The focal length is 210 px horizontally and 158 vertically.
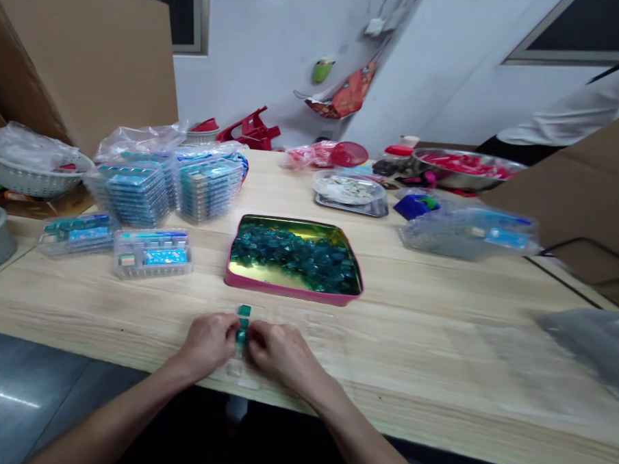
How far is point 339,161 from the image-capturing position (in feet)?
3.30

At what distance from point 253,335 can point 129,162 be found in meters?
0.55

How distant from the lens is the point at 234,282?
1.313ft

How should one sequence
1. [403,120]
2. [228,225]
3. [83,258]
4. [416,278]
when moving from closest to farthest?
[83,258], [228,225], [416,278], [403,120]

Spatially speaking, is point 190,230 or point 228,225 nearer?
point 190,230

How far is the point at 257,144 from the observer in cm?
161.6

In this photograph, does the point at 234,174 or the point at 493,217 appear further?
the point at 493,217

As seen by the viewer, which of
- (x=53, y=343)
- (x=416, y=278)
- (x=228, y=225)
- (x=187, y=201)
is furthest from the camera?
(x=416, y=278)

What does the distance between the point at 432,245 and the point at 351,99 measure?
1.49 metres

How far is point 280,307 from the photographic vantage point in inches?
16.18

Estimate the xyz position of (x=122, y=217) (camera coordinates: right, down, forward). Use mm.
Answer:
(-426, -49, 391)

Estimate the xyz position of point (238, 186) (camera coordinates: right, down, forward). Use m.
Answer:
(-0.170, -0.157, 0.543)

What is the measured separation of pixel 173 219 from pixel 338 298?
44.1cm

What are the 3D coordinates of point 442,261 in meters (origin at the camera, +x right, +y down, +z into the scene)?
(0.290, 0.094, 0.727)

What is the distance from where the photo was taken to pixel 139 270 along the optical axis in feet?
1.02

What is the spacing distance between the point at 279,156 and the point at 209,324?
0.97 meters

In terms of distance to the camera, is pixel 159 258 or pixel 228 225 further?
pixel 228 225

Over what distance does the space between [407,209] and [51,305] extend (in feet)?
3.22

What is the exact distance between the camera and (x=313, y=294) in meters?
0.42

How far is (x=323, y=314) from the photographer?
1.448 feet

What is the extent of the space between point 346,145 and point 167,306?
107.1 cm

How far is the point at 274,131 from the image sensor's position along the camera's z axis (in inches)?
73.91

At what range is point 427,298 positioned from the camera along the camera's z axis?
0.58 meters
